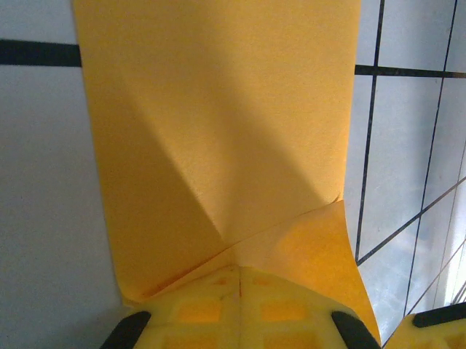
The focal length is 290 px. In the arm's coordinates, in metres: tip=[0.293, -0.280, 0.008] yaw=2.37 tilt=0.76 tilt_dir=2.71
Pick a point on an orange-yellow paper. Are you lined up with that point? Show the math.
Orange-yellow paper: pixel (219, 98)
Spot straight below the gripper: (234, 279)
Gap right in the picture ≈ -0.006 m
Gap up in the picture ≈ 0.058 m
Picture right, in the arm's axes = (cos(yaw), sin(yaw)) = (cos(2.37), sin(2.37)) = (-0.717, 0.697)
Picture up, in the arm's axes = (-sin(yaw), cos(yaw)) = (-0.697, -0.717)
Move = gap right · picture right + gap up · picture up = -0.006 · (-0.717, 0.697) + 0.058 · (-0.697, -0.717) = (-0.036, -0.046) m
New position = tip + move = (0.293, -0.280) + (-0.036, -0.046) = (0.257, -0.326) m
Length of the move = √((-0.036)² + (-0.046)²) = 0.058 m
Lined up (within 0.02 m)? 0.058 ≥ 0.02, so no
